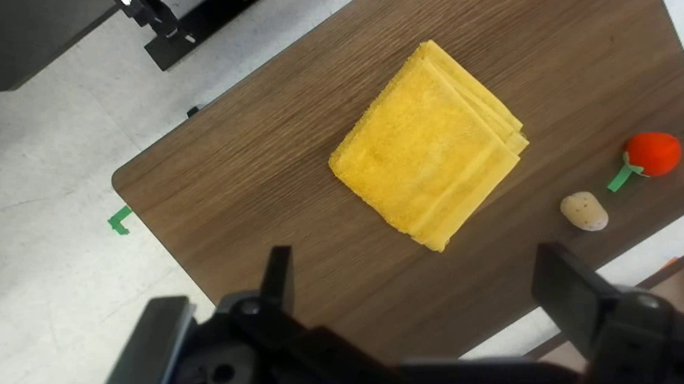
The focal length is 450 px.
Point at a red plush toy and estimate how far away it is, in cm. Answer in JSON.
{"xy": [653, 149], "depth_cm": 51.3}
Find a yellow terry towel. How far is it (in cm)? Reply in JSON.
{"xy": [423, 158], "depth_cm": 50.0}
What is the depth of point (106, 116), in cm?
113.4
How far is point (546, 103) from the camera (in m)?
0.515
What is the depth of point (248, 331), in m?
0.106
